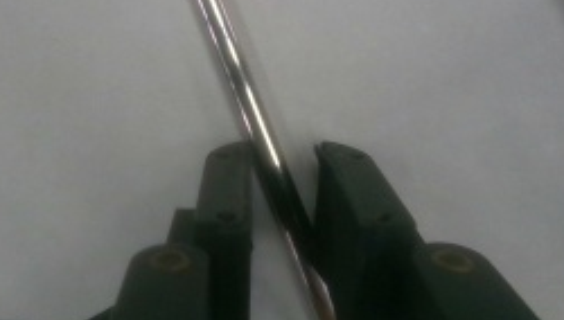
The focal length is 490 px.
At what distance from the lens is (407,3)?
108 millimetres

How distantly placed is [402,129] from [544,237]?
4.3 cm

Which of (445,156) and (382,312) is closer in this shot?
(382,312)

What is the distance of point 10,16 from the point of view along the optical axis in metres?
0.100

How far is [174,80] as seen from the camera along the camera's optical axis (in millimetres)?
105

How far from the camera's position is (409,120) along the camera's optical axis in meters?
0.112

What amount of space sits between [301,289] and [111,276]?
0.144ft

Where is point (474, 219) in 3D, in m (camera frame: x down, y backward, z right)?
(0.014, -0.117, 0.044)

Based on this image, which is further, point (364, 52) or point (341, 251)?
point (364, 52)

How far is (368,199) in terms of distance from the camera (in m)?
0.076

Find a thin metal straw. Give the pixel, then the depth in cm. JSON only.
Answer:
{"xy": [244, 93], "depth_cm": 10.7}

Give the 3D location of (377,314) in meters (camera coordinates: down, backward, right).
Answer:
(0.023, -0.074, 0.014)

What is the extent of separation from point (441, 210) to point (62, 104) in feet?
0.290

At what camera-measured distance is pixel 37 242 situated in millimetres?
108

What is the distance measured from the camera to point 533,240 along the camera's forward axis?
11.9cm

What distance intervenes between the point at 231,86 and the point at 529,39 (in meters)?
0.066

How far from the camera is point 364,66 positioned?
0.109 meters
